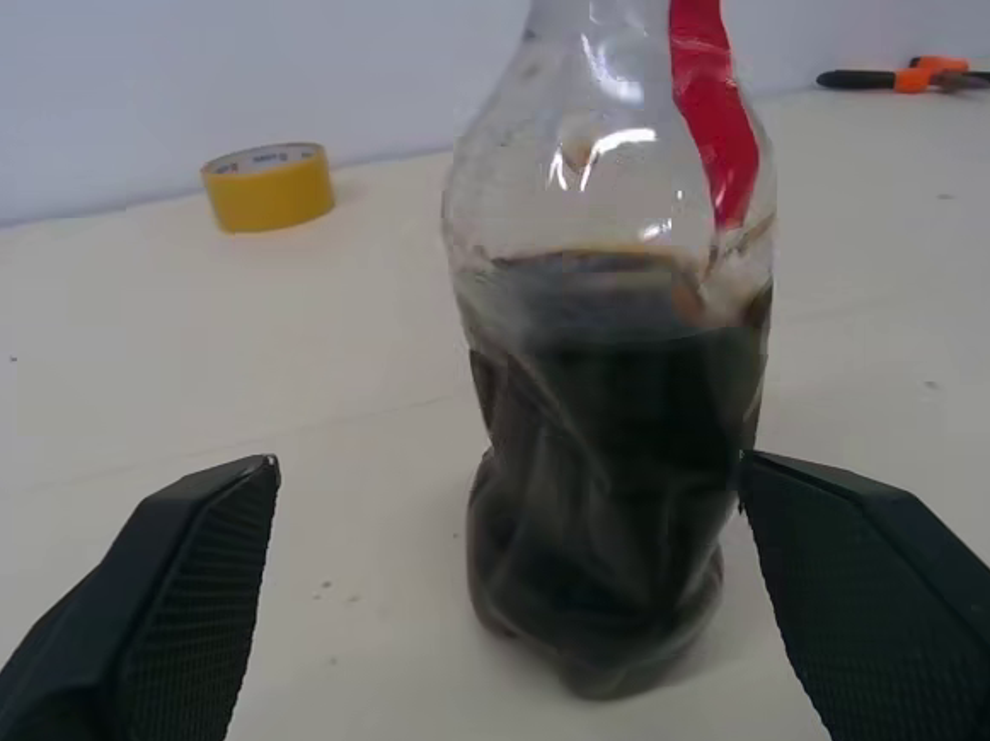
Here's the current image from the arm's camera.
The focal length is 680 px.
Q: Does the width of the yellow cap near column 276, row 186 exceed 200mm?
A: no
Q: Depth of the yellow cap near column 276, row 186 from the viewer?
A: 468mm
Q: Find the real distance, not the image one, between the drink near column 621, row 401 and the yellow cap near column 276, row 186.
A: 424mm
